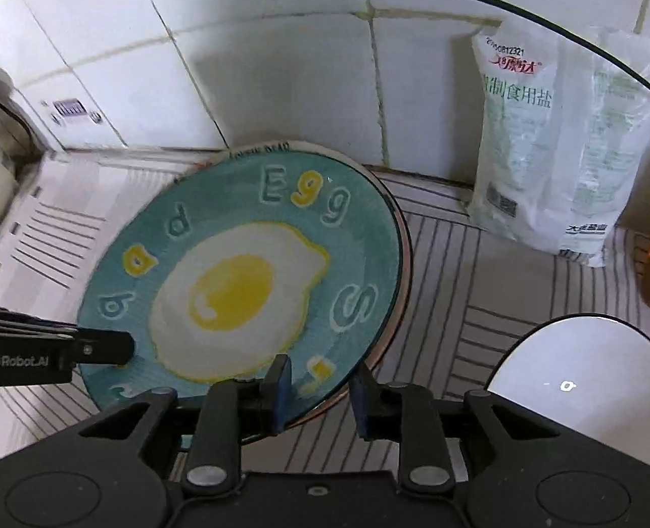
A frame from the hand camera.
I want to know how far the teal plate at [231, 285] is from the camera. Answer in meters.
0.209 meters
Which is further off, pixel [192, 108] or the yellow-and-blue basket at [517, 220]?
not in view
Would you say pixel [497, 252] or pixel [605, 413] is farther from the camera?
pixel [497, 252]
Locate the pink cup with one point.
pink cup not visible
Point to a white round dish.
[590, 376]
